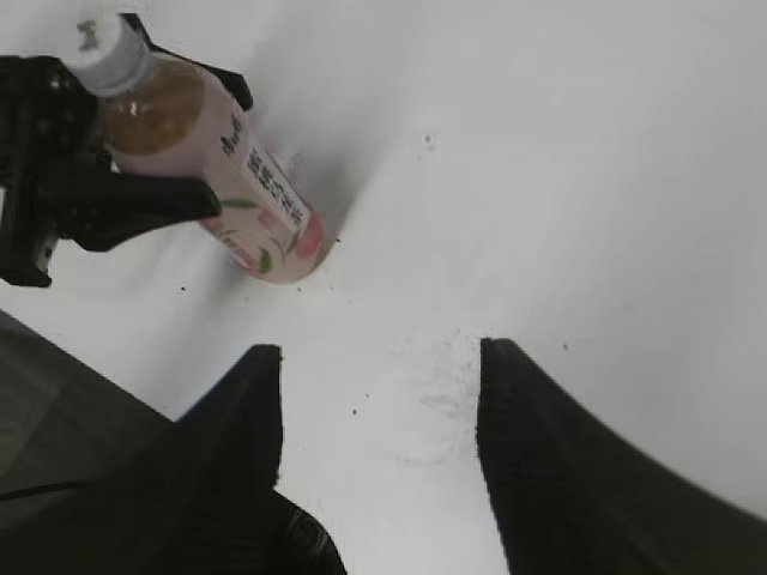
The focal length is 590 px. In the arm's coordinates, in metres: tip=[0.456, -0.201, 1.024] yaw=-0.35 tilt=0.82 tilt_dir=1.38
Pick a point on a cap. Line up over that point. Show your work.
Cap: pixel (108, 56)
Where the gripper would land: (445, 461)
Error right in the picture ≈ -0.117 m
Error up in the picture ≈ 0.147 m
Picture right, in the arm's axes = (cos(yaw), sin(yaw)) = (cos(-0.35), sin(-0.35)) = (0.939, -0.343)
Picture up, in the arm's axes = (-sin(yaw), cos(yaw)) = (0.343, 0.939)
Move = error right × picture right + error up × picture up = -0.117 × (0.939, -0.343) + 0.147 × (0.343, 0.939) = (-0.059, 0.178) m
Goal = tip + move = (0.456, -0.201) + (-0.059, 0.178) = (0.397, -0.023) m
Length of the move = √((-0.059)² + 0.178²) = 0.188 m
Already lined up (within 0.02 m)? 0.188 ≥ 0.02, so no
